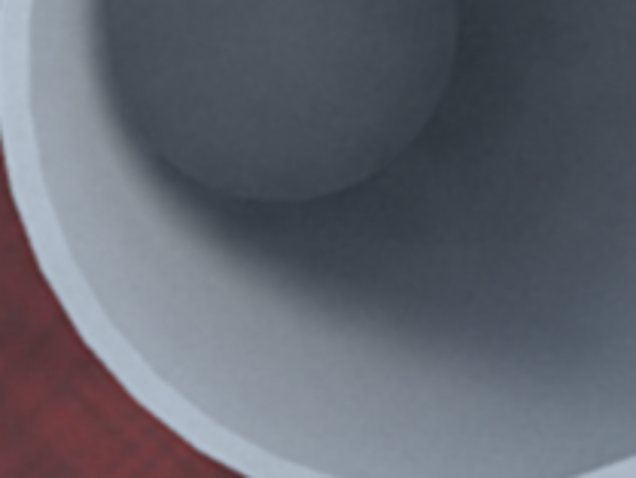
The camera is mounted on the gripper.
[request] Tell me how far into the scene the spot at pixel (144, 327) sits, measured from the camera. I need it in millimetres. Reply in plain English.
[reply] Roughly 162 millimetres from the viewpoint.
[request] how far away is the spot at pixel (311, 296) from the cup at (470, 89)
I need it in millimetres. Reply in plain English.
[reply] Roughly 56 millimetres in a straight line.
[request] How far is the cup at (470, 89) from where the picture was taken, in millimetres? Reply in plain English.
[reply] Looks like 257 millimetres.
[request] Camera distance of the spot at pixel (311, 296), in millimetres? Reply in plain English.
[reply] It's 216 millimetres away.
[request] Compute the depth of the spot at pixel (451, 248) in camera coordinates. I need it in millimetres. Reply in plain English.
[reply] I'd estimate 226 millimetres.
